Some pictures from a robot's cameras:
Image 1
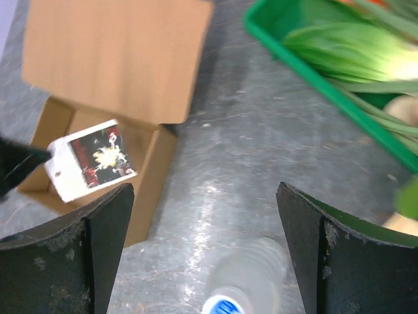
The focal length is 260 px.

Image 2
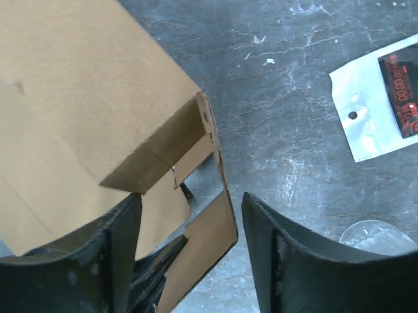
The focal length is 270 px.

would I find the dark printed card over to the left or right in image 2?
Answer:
Right
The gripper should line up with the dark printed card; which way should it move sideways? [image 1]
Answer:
Left
